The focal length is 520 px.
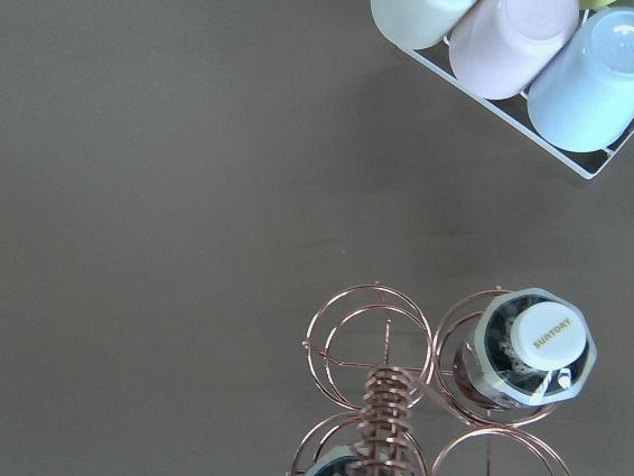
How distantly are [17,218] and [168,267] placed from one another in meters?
0.206

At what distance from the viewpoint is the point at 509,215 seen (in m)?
0.488

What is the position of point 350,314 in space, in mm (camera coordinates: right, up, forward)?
(33, -76, 516)

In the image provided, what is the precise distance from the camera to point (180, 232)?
0.569 m

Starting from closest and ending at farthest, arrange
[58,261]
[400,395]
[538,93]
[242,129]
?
[400,395] < [538,93] < [242,129] < [58,261]

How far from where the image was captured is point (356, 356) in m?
0.511

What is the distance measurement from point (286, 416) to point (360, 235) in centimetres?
19.6

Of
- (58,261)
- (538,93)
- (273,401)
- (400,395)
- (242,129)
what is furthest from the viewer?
(58,261)

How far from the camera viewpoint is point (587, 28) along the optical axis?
0.335 metres

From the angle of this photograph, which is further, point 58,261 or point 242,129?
point 58,261

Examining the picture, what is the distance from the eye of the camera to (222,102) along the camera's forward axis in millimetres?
571

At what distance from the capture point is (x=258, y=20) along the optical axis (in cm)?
57.0

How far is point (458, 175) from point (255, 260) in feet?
0.728

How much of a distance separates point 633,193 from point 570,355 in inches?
9.89

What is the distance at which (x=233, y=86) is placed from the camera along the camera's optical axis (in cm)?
57.0

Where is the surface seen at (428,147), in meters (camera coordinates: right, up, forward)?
(0.110, 0.089, 0.513)

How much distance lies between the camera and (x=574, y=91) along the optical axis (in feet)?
1.164

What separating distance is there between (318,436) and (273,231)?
211 mm

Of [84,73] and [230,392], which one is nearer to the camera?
[230,392]

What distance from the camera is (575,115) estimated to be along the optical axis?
0.373m

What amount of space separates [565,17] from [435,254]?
23.3 centimetres

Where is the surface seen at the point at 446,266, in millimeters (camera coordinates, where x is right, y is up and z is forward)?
(125, -27, 498)

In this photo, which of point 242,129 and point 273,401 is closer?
point 273,401
